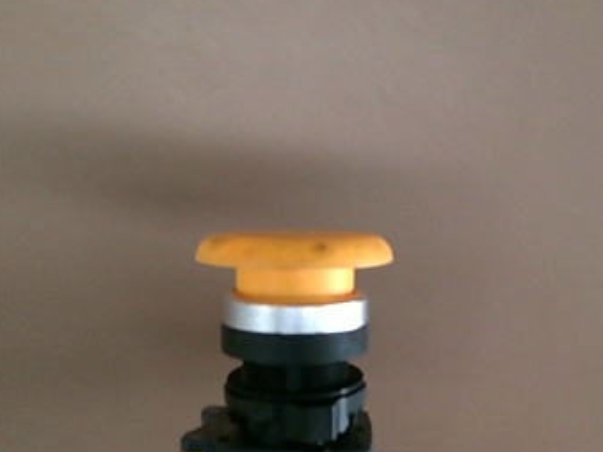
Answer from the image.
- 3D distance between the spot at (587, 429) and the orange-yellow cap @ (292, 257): 34 cm
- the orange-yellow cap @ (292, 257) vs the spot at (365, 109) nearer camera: the orange-yellow cap @ (292, 257)
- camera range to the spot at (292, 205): 36 cm
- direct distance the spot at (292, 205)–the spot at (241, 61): 8 cm
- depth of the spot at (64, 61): 34 cm
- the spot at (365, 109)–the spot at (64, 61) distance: 15 cm
